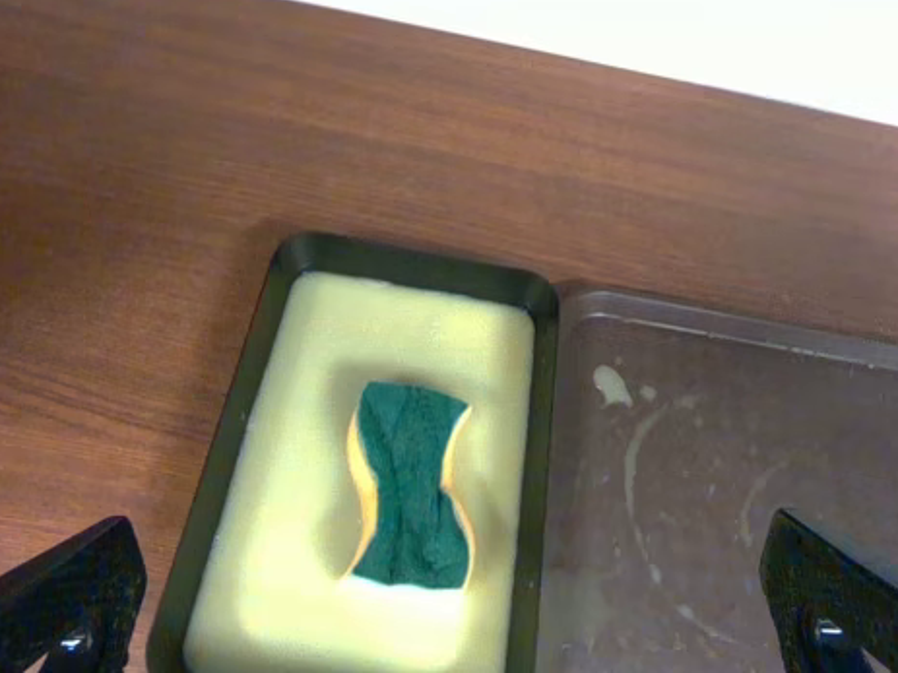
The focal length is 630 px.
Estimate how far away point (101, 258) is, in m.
0.44
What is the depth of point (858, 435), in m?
0.44
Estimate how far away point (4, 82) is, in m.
0.50
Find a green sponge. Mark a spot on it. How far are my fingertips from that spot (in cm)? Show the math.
Where the fingertips would meet: at (451, 547), depth ≈ 9.5 cm
Green sponge: at (414, 481), depth ≈ 35.8 cm
Ahead = object depth − fingertip depth = 35.8 − 9.5 = 26.3 cm
Right of the fingertips ≈ -2.4 cm
Down from the fingertips ≈ 5.5 cm
Total distance = √(ahead² + right² + down²) = √(26.3² + (-2.4)² + 5.5²) = 27.0 cm
